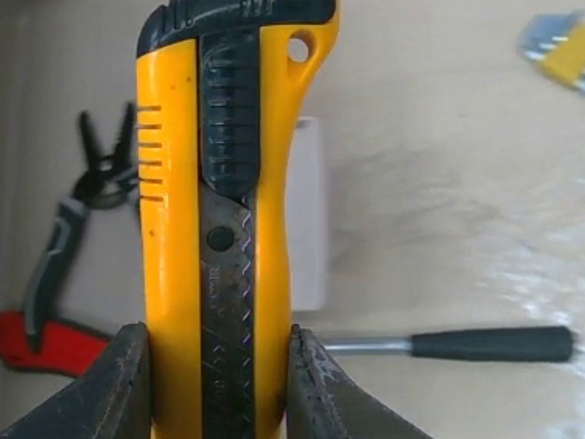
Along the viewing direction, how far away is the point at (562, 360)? Roughly 34.9 cm.
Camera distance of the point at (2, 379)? Its depth is about 43.6 cm.
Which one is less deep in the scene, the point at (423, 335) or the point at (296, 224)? The point at (296, 224) is in front.
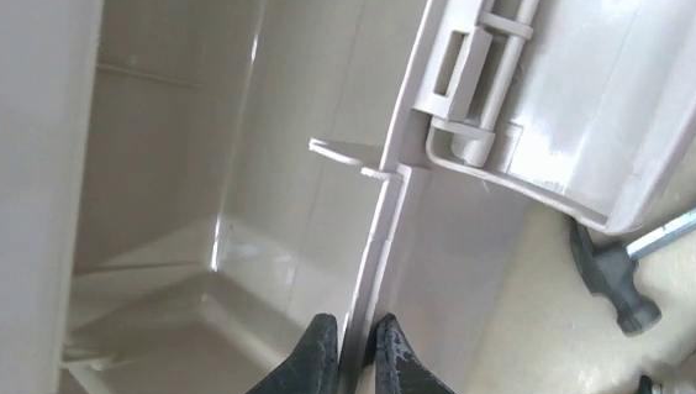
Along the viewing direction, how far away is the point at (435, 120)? Roughly 12.1 cm.
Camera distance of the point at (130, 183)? Its depth is about 26.5 cm.
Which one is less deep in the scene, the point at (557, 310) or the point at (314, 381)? The point at (314, 381) is in front.
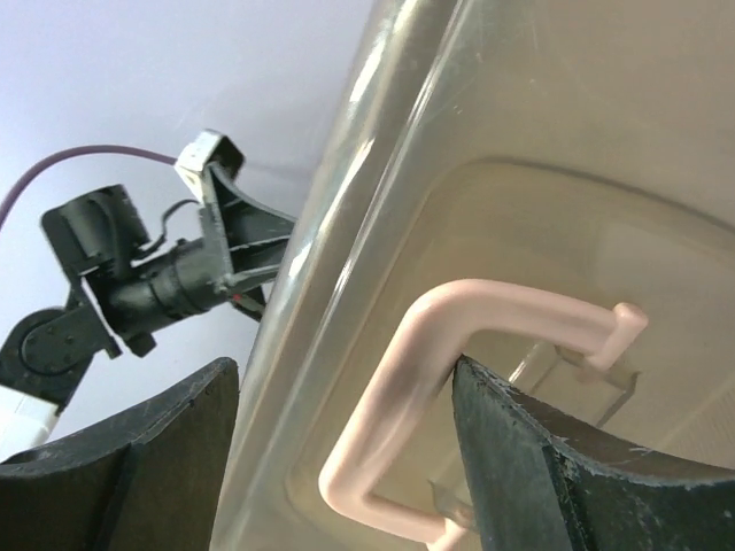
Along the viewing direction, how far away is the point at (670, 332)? Roughly 17.5 cm.
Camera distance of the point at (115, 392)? Its depth is about 58.8 cm.
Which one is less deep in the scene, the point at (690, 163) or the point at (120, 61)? The point at (690, 163) is in front.
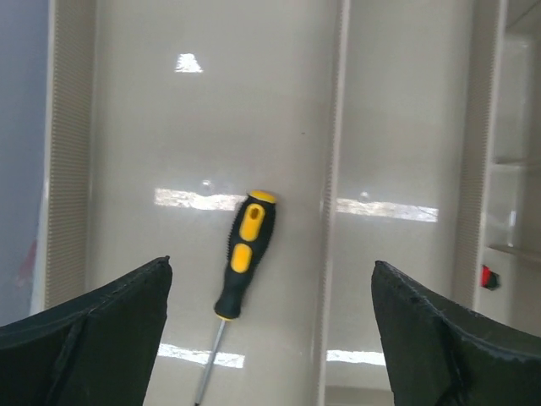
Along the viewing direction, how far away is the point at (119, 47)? Roughly 25.4 cm.
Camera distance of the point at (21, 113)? Its depth is about 45.1 cm.
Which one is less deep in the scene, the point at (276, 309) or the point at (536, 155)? The point at (276, 309) is in front.
